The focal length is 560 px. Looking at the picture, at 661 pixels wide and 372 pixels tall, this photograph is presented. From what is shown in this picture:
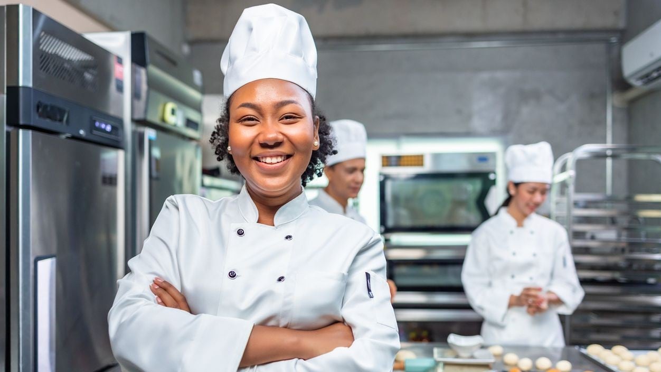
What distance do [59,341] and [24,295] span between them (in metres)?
0.25

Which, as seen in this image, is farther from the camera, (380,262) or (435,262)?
(435,262)

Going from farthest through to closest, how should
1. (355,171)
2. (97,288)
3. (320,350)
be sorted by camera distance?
(355,171)
(97,288)
(320,350)

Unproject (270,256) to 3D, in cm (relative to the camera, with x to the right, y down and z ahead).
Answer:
(-12, 14, 109)

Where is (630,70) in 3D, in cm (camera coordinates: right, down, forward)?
(216, -83, 402)

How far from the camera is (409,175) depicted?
164 inches

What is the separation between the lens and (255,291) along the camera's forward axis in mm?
1055

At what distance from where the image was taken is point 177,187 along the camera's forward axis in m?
2.87

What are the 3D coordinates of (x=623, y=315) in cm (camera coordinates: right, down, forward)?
(192, 85, 366)

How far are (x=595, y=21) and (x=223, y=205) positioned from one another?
4689 millimetres

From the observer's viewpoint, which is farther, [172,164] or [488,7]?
[488,7]

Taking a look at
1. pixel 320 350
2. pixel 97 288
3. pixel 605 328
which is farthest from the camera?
pixel 605 328

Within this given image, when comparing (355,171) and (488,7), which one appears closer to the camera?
(355,171)

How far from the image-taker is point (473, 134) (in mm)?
4723

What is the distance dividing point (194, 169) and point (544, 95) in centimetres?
324

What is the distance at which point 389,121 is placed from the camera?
4969mm

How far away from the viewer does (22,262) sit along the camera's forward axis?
1653 millimetres

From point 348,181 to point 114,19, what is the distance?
2.15 metres

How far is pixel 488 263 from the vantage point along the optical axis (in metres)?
3.04

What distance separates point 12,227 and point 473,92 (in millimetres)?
4053

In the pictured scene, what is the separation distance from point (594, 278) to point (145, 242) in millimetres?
3346

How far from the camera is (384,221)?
163 inches

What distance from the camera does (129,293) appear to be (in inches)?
40.6
